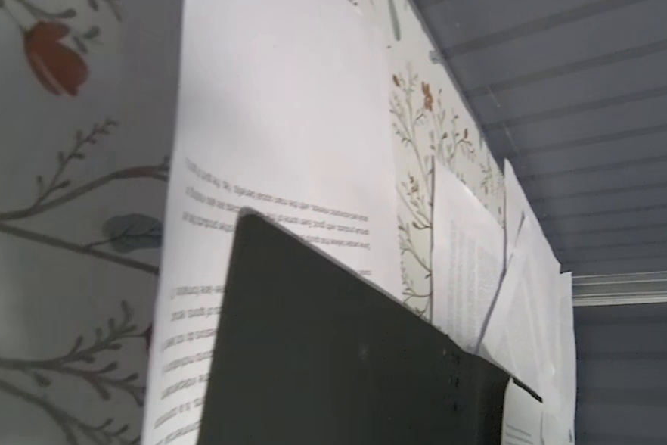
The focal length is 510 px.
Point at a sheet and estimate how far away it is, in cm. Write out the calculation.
Location: (466, 229)
Opposite edges: (466, 349), (469, 190)
Size in pixels = sqrt((469 - 466)**2 + (349 - 190)**2) = 159 px
Physical size ~ 11.5 cm
Depth = focal length * physical size / size in pixels = 510 * 11.5 / 159 = 36.9 cm
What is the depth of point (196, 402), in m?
0.156
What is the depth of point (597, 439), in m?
0.829
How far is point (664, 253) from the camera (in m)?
0.764
